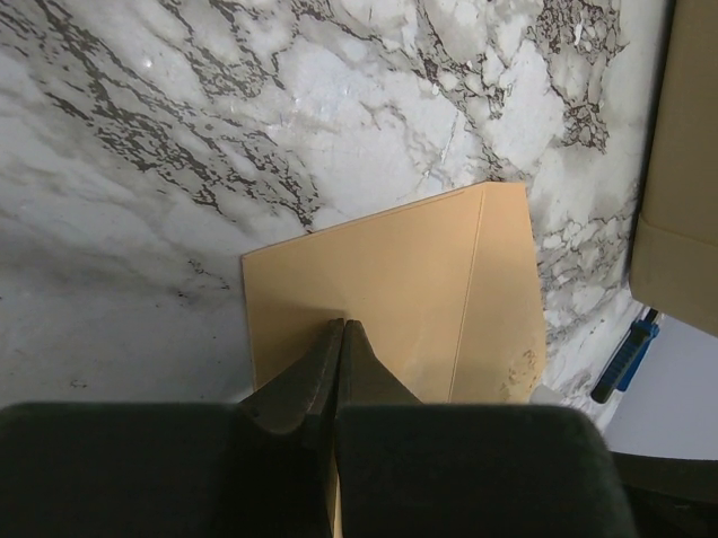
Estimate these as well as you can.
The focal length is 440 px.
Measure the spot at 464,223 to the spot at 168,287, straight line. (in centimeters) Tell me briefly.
approx 11.8cm
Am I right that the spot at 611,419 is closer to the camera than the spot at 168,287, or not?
no
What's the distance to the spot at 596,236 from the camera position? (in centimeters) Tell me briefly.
Roughly 30.3cm from the viewpoint.
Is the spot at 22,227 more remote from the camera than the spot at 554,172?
no
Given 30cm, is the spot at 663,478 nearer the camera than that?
yes
